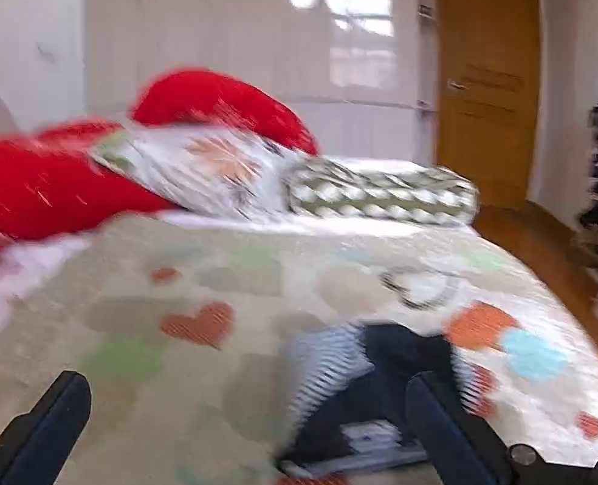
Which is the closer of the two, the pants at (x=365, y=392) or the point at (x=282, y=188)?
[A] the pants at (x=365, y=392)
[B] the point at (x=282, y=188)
A

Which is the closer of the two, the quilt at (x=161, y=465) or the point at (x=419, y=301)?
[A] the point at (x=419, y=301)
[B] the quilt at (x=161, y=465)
B

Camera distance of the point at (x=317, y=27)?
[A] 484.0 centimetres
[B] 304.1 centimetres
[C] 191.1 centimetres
C

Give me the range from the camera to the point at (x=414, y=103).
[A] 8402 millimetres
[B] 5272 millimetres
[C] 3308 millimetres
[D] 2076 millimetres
D

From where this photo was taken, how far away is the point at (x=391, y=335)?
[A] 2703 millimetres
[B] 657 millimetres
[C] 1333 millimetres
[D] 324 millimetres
D

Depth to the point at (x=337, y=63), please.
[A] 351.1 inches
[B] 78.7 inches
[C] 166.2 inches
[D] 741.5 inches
B

